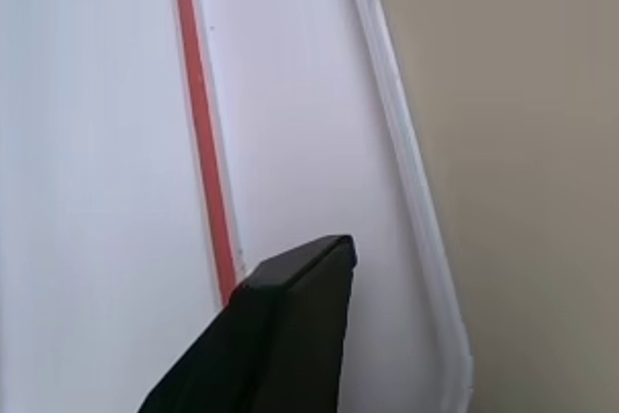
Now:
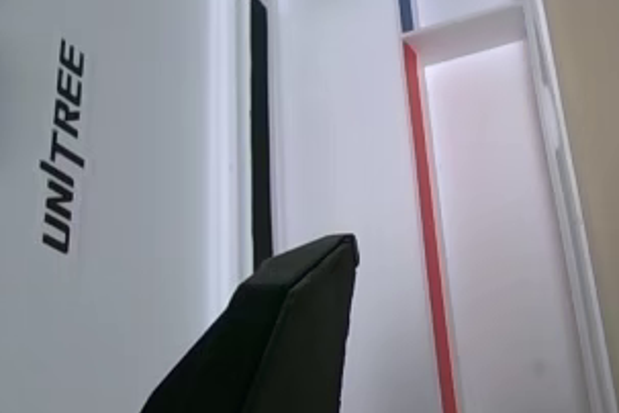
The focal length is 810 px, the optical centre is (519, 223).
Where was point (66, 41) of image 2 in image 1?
out of view
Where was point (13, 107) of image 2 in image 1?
out of view
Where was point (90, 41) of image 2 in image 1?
out of view
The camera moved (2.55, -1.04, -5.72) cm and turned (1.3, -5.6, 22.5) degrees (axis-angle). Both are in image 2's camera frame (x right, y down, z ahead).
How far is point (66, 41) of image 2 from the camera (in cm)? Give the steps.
Same point in image 1: out of view, so can't triangulate
Depth ≈ 19.1 cm
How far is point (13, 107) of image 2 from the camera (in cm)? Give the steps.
Same point in image 1: out of view, so can't triangulate
Depth ≈ 17.3 cm
